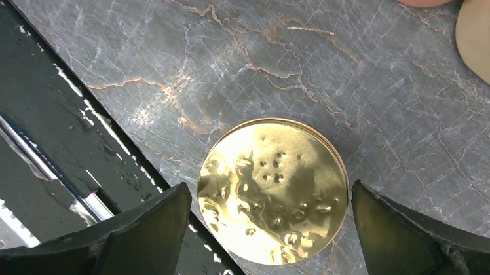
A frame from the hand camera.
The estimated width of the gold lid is 8.0 cm.
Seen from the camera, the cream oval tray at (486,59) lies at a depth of 17.2 cm.
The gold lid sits 14.9 cm from the camera.
